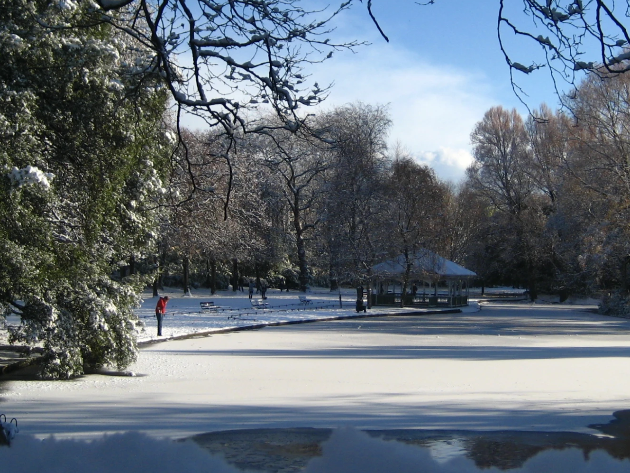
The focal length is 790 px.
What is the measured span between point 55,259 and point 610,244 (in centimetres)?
2989

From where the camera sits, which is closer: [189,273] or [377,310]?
[377,310]

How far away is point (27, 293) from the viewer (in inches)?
558

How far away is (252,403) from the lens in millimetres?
11464

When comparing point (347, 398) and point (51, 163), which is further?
point (51, 163)

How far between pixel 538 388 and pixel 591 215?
30433 millimetres

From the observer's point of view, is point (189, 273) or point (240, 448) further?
point (189, 273)

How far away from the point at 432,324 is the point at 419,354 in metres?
15.3

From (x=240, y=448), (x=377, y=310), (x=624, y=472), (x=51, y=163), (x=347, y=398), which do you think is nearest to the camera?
(x=624, y=472)

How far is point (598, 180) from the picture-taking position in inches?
1581

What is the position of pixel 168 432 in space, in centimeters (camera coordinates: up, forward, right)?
(-222, 911, -164)

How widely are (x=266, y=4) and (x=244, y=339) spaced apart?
19344 mm

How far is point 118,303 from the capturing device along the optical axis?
626 inches

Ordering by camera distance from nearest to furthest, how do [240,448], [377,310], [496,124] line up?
[240,448] < [377,310] < [496,124]

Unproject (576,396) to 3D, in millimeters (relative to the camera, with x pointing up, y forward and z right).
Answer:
(-2529, 12178, 4138)

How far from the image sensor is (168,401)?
11864 mm

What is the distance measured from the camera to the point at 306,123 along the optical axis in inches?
239

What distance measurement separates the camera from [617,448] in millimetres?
7730

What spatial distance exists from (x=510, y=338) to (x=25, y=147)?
17.5m

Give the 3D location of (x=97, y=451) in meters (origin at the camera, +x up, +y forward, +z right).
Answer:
(-0.86, 3.25, -0.86)

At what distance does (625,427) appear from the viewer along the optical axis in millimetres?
9126

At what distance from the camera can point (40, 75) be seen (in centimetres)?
1382

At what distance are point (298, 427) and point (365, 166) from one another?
128ft
